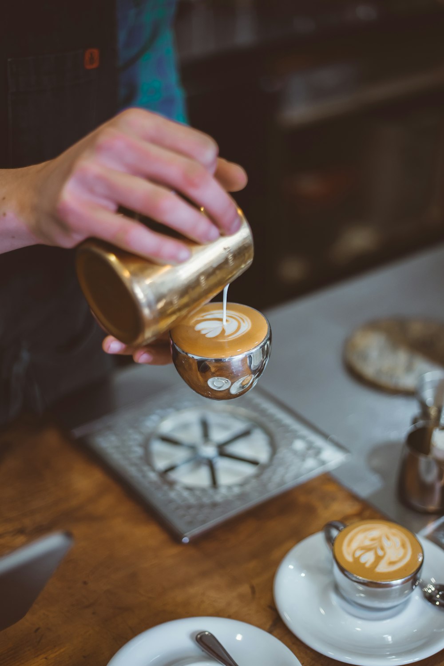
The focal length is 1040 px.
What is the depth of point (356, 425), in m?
1.06
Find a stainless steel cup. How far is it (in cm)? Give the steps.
Location: (223, 370)
Opposite edges: (180, 375), (265, 365)
Size in pixels = sqrt((265 - 180)^2 + (375 - 365)^2) = 86 px
Actual size: about 6.7 cm
Depth = focal length * actual size / size in pixels = 1040 * 6.7 / 86 = 81.0 cm
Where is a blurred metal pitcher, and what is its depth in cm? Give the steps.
Location: (156, 285)
Opposite edges: (86, 299), (251, 259)
Size in pixels = sqrt((251 - 86)^2 + (299 - 259)^2) = 170 px
Actual size: about 11.9 cm
Depth = focal length * actual size / size in pixels = 1040 * 11.9 / 170 = 72.8 cm
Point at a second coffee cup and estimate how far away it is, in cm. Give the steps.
Location: (374, 562)
Opposite edges: (327, 523), (410, 592)
Size in pixels = sqrt((410 - 327)^2 + (592 - 523)^2) = 108 px
Actual size: about 8.5 cm
Depth = focal length * actual size / size in pixels = 1040 * 8.5 / 108 = 81.9 cm
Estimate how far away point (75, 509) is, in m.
0.95
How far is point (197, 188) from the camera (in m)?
0.69
